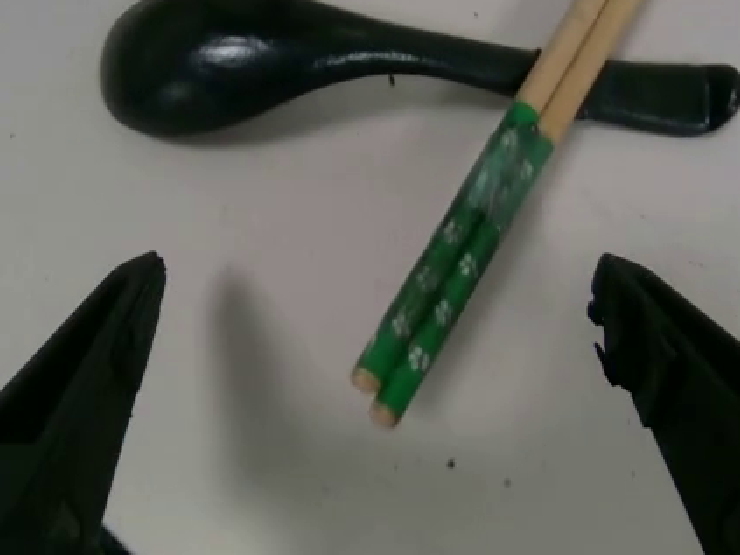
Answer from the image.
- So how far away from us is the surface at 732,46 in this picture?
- 6.8 in.
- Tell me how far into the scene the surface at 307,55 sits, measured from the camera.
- 5.4 in.
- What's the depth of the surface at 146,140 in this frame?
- 6.3 in.
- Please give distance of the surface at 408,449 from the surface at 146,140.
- 4.5 in.
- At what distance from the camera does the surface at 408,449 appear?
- 6.1 in.
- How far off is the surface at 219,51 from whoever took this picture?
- 5.5 in.
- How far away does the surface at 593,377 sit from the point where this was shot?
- 6.3 in.
